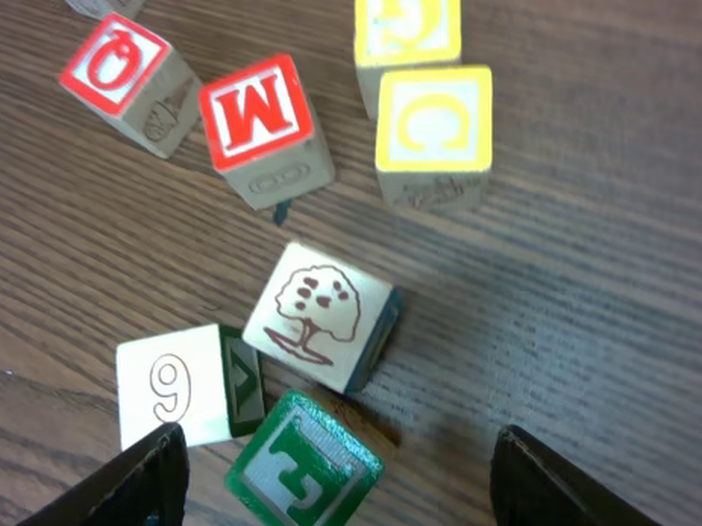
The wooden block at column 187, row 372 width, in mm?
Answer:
39mm
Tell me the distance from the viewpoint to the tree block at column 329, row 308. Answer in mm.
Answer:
123mm
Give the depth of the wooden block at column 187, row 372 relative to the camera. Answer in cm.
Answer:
12.7cm
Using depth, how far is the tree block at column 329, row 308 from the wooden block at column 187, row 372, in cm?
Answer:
4.1cm
